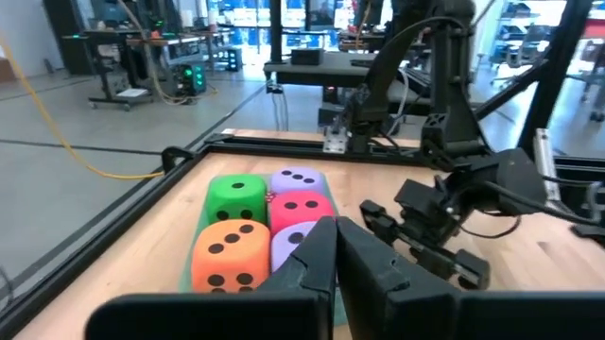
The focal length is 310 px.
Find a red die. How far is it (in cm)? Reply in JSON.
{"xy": [297, 207], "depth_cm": 39.4}
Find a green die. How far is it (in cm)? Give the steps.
Position in the image: (236, 202)
Edge pixels: (206, 199), (265, 199)
Size in pixels = 265 − 206 = 59 px
Real size ≈ 8.1 cm
Depth = focal length × real size / size in pixels = 310 × 8.1 / 59 = 42.6 cm
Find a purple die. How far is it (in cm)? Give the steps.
Position in the image: (295, 178)
Edge pixels: (270, 179), (323, 181)
Size in pixels = √((323 − 270)² + (181 − 179)²) = 53 px
Real size ≈ 7.9 cm
Depth = focal length × real size / size in pixels = 310 × 7.9 / 53 = 46.2 cm
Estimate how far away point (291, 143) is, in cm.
77.8
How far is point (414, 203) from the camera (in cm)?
36.3
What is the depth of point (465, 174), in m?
0.376
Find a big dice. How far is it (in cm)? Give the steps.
Position in the image: (230, 260)
Edge pixels: (193, 255), (268, 255)
Size in pixels = 268 − 193 = 75 px
Real size ≈ 7.7 cm
Depth = focal length × real size / size in pixels = 310 × 7.7 / 75 = 31.8 cm
